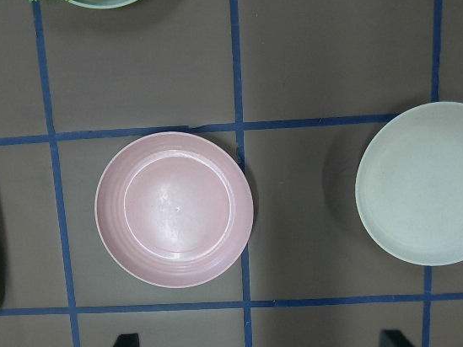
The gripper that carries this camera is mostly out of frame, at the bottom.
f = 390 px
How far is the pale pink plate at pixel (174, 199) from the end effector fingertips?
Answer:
370 mm.
